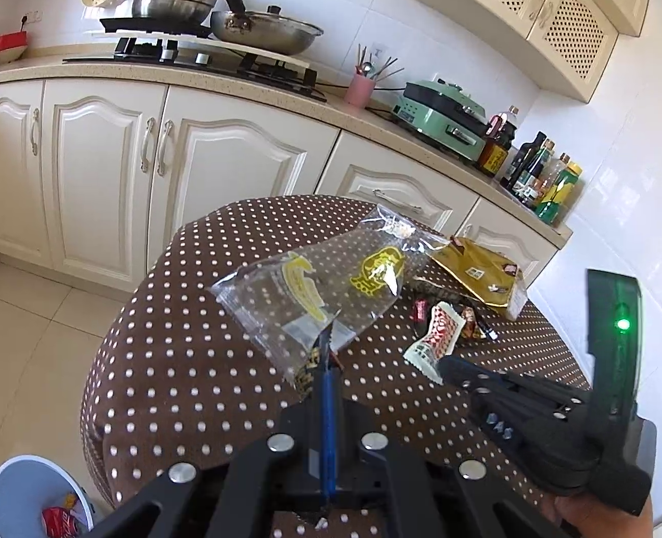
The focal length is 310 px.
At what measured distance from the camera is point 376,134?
0.645 meters

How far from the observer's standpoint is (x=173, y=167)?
653mm

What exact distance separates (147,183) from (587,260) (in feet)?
4.155

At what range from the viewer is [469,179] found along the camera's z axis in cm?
71.5

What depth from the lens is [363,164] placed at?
2.273 ft

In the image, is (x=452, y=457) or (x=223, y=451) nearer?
(x=223, y=451)

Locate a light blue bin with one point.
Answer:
(21, 504)

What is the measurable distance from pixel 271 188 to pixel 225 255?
1.697ft

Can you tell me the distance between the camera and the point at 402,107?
0.882 metres

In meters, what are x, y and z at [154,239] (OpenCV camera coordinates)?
(-0.484, -0.091, 0.767)

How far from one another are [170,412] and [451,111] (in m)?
0.877

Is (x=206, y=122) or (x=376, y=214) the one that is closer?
(x=376, y=214)

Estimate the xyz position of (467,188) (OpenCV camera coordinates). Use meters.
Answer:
(0.349, -0.210, 0.734)

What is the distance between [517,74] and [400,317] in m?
1.356

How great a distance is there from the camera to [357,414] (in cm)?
9.3

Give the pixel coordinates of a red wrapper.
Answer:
(58, 522)

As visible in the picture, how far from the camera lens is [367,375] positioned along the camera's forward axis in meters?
0.198

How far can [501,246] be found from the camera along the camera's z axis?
2.773 ft

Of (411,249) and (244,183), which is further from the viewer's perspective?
(244,183)
